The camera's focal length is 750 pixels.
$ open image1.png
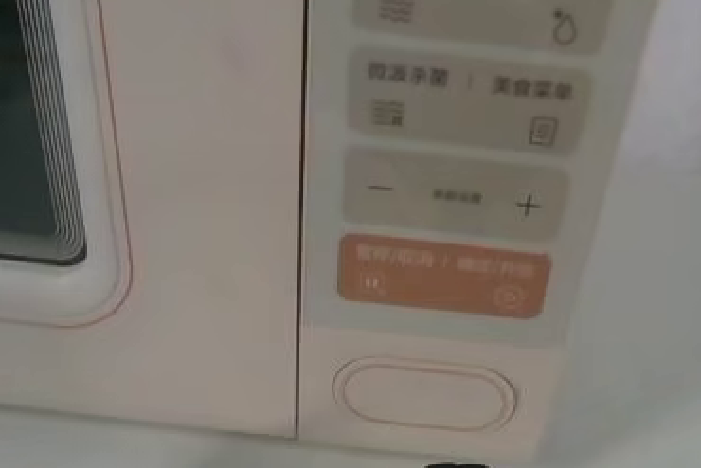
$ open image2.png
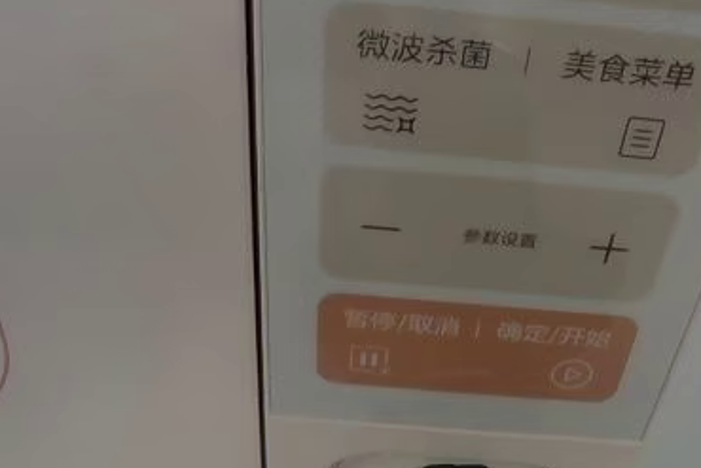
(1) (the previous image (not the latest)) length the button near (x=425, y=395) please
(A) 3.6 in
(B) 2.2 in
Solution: (B) 2.2 in
